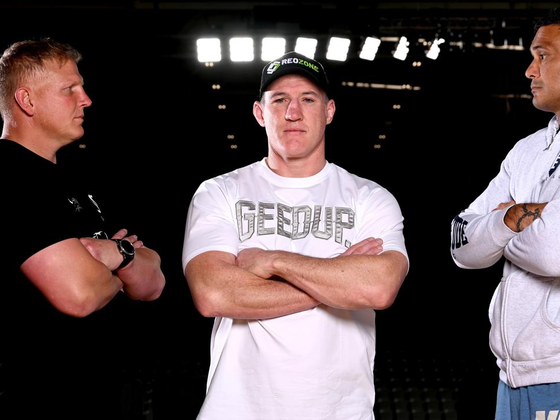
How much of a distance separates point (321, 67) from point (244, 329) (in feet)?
3.43

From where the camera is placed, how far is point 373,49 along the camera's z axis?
816 cm

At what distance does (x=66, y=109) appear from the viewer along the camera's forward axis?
230cm

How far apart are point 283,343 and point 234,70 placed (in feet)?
38.2

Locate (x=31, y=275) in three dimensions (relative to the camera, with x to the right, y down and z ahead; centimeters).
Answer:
(-74, 20, 197)

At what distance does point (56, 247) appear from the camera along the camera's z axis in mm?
2001

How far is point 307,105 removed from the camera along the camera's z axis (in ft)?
7.75

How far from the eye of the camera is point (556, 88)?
2126 mm

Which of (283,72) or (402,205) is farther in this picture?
(402,205)

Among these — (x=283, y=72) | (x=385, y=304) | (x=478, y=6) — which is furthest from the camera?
(x=478, y=6)

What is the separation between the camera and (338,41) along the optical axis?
26.0 ft

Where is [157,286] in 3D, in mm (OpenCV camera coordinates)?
(-465, 291, 2484)

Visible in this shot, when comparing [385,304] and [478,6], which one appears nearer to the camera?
[385,304]

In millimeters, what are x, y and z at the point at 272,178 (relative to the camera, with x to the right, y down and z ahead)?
(-28, -116, 2350)

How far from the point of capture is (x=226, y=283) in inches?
81.1

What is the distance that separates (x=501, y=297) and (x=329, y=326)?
57 cm

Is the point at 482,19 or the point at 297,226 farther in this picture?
the point at 482,19

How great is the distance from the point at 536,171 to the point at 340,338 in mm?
879

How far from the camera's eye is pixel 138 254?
2.38 meters

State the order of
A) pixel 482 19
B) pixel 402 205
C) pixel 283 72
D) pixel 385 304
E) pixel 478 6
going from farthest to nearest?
pixel 402 205 > pixel 478 6 > pixel 482 19 > pixel 283 72 > pixel 385 304

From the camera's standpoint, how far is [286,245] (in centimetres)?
219

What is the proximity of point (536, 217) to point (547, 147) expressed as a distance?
0.36m

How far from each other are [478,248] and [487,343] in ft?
45.4
